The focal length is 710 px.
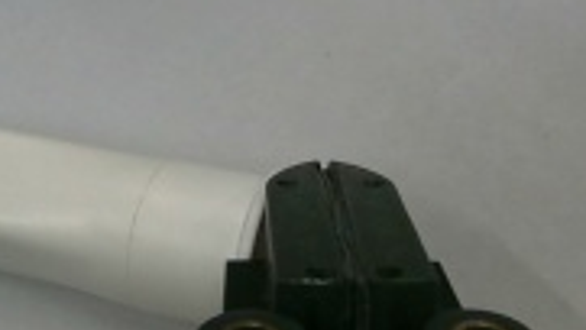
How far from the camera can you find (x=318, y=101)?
0.139 metres

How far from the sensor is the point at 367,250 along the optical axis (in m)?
0.078

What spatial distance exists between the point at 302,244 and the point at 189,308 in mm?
21

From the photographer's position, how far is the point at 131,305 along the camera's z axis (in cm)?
11.2

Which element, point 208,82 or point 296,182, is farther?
point 208,82

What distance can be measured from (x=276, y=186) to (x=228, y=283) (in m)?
0.017

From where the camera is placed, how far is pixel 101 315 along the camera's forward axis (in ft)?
0.386

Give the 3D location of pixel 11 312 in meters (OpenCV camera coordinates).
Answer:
(-0.049, 0.025, 0.119)

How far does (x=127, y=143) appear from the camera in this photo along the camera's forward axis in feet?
0.449

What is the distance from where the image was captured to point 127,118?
14.0 centimetres

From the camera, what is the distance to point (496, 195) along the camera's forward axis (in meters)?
0.125

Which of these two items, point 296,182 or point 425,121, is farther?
point 425,121

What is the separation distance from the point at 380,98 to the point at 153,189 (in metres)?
0.058

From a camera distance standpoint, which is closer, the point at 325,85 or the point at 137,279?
the point at 137,279

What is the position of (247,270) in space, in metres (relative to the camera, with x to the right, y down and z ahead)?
(-0.005, 0.012, 0.082)

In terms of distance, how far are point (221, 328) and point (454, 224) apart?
0.063 m

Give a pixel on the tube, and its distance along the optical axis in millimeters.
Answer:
[1, 208], 108 millimeters

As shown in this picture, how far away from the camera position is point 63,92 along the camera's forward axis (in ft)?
0.477
